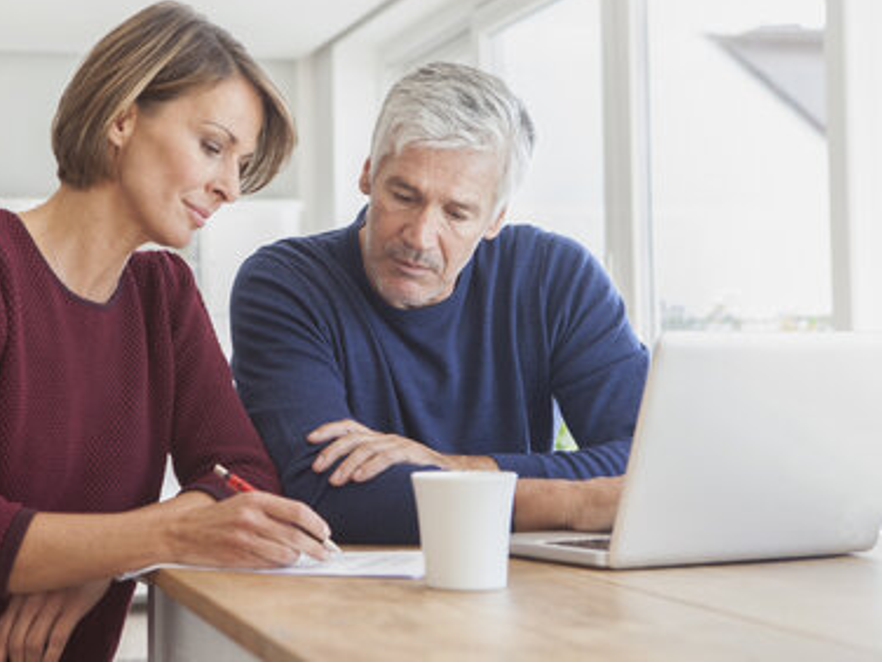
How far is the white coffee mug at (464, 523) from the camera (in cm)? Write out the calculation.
Edges: (464, 471), (464, 591)
True size ≈ 10.0 cm
Apparent size = 591 - 471 = 120 px
Focal length ≈ 1370 px
Distance = focal length · true size / apparent size = 1370 · 10.0 / 120 = 114.2 cm
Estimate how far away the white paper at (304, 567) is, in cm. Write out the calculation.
Edges: (130, 573), (424, 571)
True size ≈ 27.7 cm
Apparent size = √((424 - 130)² + (573 - 571)²) = 294 px
Distance = focal length · true size / apparent size = 1370 · 27.7 / 294 = 129.1 cm
